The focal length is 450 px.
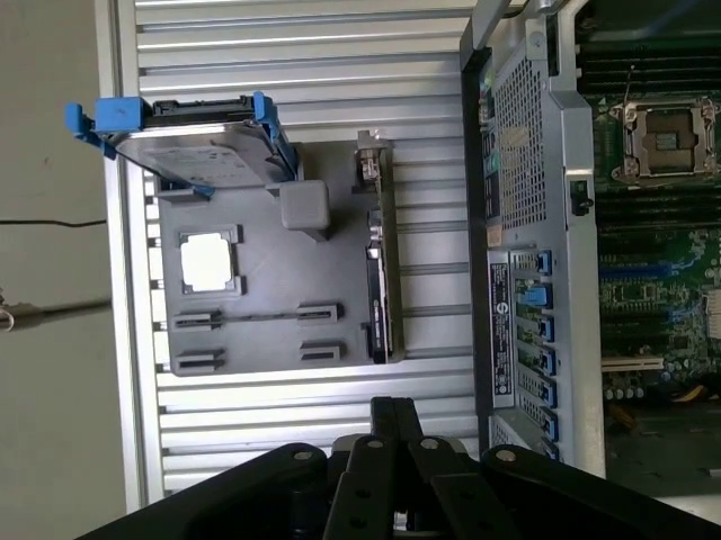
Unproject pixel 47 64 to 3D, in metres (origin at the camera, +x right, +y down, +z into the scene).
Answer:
(-0.876, -0.587, 1.230)

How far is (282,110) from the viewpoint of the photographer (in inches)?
16.31

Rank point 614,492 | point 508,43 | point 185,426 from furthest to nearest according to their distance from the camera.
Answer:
1. point 185,426
2. point 508,43
3. point 614,492

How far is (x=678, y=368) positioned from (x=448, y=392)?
20.5 cm

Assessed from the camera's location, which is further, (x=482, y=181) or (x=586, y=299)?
(x=482, y=181)

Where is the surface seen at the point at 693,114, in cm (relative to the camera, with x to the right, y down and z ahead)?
(29.5, -14.2, 39.0)

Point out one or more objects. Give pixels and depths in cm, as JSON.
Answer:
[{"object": "square CPU chip", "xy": [208, 259], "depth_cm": 39.4}, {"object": "blue caddy", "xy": [192, 141], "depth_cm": 27.4}, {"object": "gpu", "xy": [381, 294], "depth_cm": 33.7}, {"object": "ribbed metal table", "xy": [304, 56], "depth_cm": 41.3}]

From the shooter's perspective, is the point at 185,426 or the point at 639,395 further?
the point at 185,426

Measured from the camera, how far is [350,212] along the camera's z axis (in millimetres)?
409

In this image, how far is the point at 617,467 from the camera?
290 mm

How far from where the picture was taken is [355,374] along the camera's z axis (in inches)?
16.47

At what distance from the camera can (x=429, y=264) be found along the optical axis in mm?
419

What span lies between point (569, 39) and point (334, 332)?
0.285 m

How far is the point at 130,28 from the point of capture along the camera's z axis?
0.411m

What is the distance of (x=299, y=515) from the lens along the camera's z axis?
0.101 metres

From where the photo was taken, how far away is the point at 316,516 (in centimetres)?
10.3

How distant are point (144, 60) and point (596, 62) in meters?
0.412

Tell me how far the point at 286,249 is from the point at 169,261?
0.108 meters
